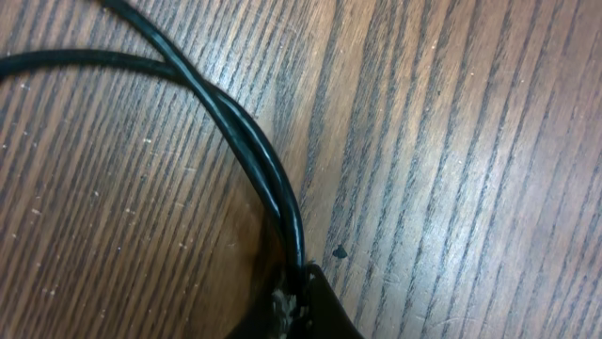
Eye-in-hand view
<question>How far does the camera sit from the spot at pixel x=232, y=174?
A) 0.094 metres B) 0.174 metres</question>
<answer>A</answer>
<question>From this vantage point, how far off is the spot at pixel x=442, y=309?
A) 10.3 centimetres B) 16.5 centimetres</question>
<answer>A</answer>
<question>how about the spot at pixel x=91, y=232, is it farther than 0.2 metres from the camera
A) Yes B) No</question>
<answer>B</answer>
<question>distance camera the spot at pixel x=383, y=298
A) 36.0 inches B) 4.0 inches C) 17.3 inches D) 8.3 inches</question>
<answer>B</answer>
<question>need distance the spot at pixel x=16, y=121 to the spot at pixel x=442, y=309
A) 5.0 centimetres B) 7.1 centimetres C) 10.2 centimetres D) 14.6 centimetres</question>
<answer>D</answer>
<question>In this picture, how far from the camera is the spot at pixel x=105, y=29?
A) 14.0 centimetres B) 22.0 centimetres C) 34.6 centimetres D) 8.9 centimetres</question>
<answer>D</answer>
